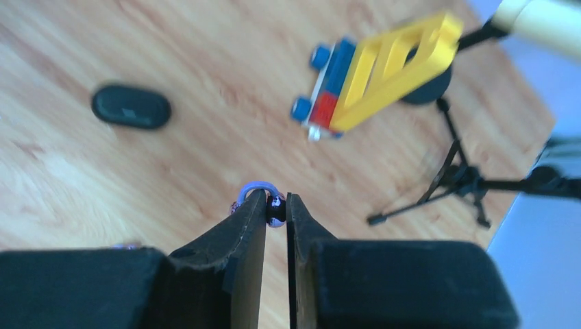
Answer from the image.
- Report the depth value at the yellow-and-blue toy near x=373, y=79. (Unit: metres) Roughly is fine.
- 0.24 m
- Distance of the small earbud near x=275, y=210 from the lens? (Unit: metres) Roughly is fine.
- 0.14 m
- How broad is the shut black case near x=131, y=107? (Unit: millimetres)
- 36 mm
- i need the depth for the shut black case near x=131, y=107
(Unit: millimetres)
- 259 mm
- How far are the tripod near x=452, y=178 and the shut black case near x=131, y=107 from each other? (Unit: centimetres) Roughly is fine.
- 35 cm
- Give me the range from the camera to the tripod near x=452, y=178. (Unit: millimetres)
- 339 mm
